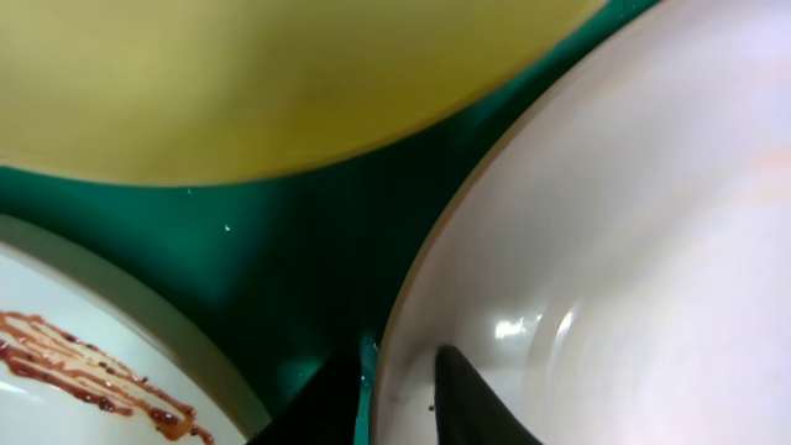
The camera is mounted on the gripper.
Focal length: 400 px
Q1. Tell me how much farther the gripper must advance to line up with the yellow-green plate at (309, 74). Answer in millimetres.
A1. 10 millimetres

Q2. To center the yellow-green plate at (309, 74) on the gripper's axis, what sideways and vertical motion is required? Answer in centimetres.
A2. Left 1.6 centimetres, up 6.4 centimetres

